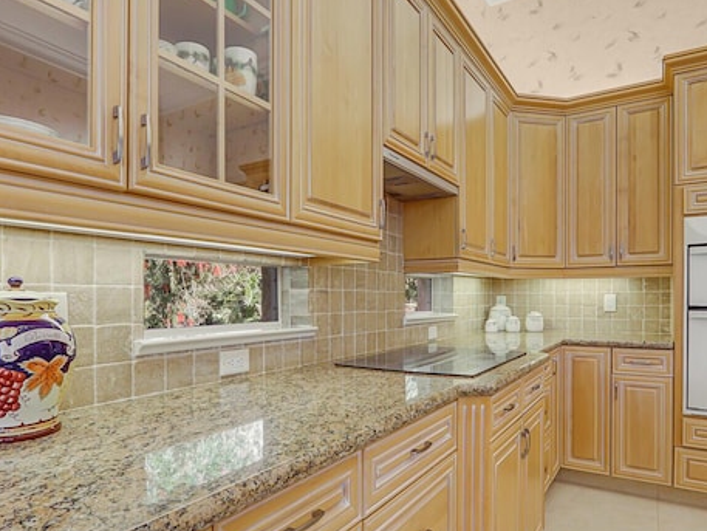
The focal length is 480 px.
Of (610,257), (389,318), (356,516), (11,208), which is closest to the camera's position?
(11,208)

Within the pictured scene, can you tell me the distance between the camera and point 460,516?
59.7 inches

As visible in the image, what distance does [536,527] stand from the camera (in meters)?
2.07

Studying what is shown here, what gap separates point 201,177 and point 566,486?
294cm

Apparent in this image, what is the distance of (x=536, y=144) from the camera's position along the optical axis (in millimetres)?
3209

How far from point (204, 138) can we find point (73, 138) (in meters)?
0.30

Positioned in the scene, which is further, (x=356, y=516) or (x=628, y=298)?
(x=628, y=298)

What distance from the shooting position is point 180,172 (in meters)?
1.00

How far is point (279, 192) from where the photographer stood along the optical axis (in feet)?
4.14

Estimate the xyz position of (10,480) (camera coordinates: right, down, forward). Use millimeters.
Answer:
(-504, 316, 701)

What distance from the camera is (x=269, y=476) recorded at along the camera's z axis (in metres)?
0.76

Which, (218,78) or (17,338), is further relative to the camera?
(218,78)

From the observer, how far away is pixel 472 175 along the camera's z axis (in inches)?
99.2

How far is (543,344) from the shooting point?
8.85ft

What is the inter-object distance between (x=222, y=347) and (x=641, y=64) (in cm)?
325

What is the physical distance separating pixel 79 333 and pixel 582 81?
3.48m

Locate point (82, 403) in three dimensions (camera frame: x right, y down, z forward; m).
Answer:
(-0.62, 0.32, 1.10)

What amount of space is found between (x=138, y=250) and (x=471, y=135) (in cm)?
182

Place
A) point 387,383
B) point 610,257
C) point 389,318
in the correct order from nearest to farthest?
point 387,383, point 389,318, point 610,257

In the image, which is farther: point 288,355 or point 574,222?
point 574,222

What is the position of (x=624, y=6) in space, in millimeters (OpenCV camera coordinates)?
(1744, -1667, 3135)

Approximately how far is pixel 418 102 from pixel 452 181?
0.45 m

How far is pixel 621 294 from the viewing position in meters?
3.32
